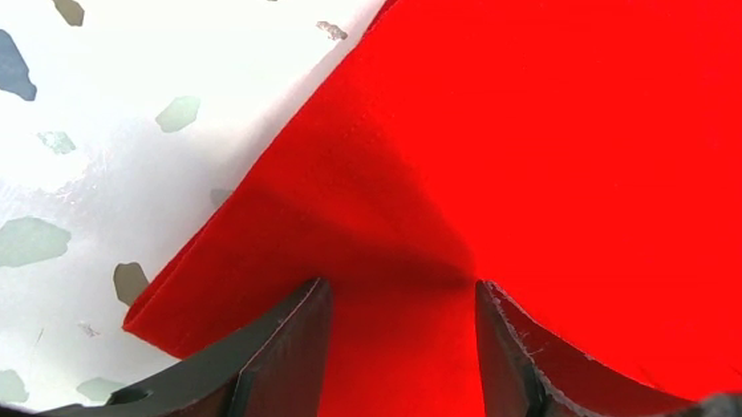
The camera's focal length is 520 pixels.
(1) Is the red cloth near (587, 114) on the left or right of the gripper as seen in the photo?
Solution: right
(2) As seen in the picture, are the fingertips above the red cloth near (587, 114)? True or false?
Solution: false
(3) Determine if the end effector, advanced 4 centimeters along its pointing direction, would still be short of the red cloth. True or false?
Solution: true
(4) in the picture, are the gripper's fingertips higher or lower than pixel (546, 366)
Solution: higher
